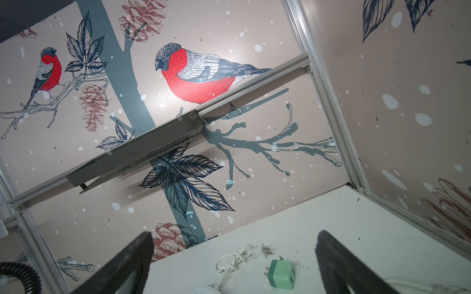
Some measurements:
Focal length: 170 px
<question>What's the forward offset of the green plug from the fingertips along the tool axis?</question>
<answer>~4.6 inches</answer>
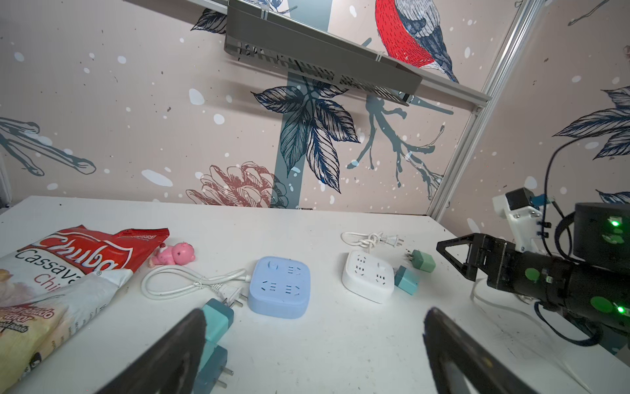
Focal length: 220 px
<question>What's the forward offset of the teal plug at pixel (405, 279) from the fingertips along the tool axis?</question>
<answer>~10.6 inches</answer>
